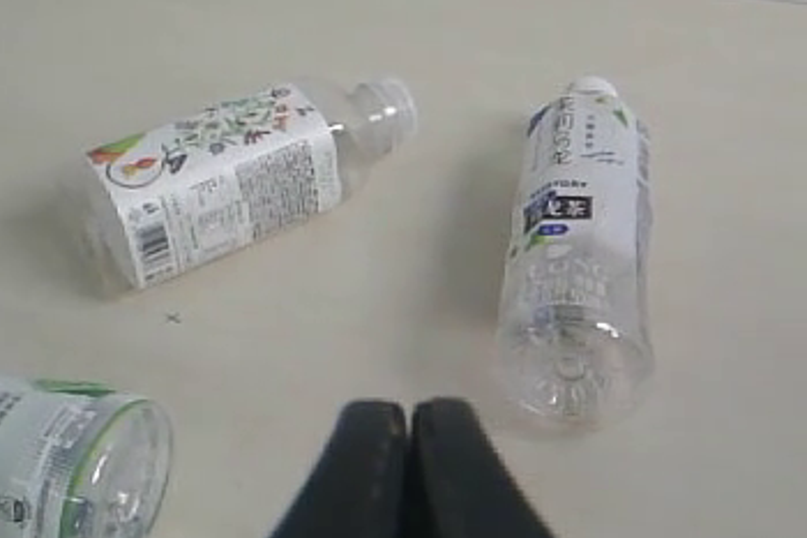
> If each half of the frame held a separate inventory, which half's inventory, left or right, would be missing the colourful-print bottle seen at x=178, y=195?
right
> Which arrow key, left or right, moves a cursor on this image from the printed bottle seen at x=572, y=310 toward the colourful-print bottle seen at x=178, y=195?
left
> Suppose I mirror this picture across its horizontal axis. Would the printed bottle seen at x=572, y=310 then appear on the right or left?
right
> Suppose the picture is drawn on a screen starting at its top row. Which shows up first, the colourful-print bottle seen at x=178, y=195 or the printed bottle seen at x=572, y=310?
the colourful-print bottle
